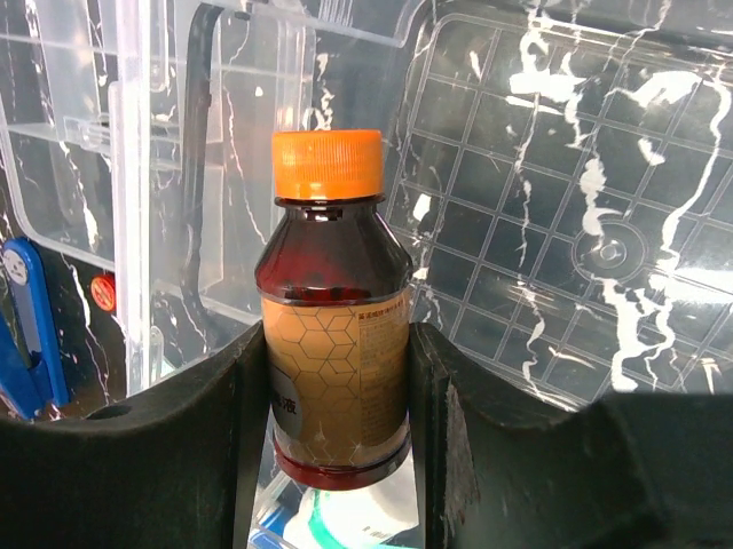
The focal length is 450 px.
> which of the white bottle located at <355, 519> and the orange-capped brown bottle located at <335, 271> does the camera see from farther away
white bottle
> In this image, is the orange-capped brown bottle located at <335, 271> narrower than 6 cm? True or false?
True.
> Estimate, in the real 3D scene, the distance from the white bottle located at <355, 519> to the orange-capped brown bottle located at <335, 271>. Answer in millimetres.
159
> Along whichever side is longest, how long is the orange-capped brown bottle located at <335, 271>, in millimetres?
97
